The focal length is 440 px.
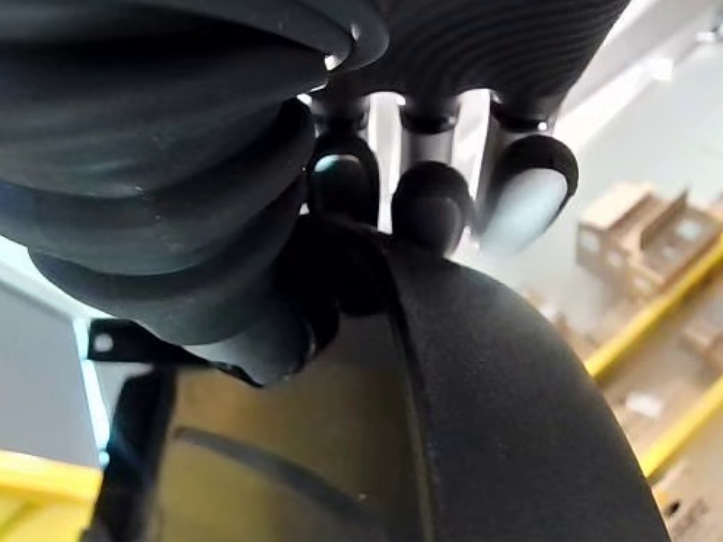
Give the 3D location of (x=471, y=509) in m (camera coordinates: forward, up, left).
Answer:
(0.062, -0.033, -0.015)

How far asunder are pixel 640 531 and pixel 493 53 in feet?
0.264

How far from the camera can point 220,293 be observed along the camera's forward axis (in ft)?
0.236

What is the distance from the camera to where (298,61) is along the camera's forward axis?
0.192ft

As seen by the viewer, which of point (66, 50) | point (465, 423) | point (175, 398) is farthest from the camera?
point (175, 398)

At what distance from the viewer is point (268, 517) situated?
9.1cm

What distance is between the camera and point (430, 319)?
78 millimetres

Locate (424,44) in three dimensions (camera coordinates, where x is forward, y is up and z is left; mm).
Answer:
(75, 39, -11)

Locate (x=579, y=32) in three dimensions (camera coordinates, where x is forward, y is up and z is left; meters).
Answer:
(0.075, 0.041, -0.037)

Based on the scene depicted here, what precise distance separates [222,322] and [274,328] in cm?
1.1

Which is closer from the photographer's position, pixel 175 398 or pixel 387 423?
pixel 387 423

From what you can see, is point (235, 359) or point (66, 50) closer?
point (66, 50)

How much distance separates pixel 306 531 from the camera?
3.28 inches

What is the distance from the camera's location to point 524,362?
7.8 cm

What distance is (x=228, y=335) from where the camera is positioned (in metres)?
0.082

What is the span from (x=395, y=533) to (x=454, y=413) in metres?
0.020

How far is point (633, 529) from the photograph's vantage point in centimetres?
6.5

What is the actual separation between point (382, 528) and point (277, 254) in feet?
0.159

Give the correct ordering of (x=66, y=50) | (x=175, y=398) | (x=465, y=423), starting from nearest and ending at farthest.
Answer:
(x=66, y=50)
(x=465, y=423)
(x=175, y=398)

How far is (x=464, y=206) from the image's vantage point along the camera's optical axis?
0.113 metres

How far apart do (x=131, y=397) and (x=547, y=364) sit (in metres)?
0.138

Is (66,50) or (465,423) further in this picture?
(465,423)

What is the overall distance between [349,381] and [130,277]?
0.041 metres
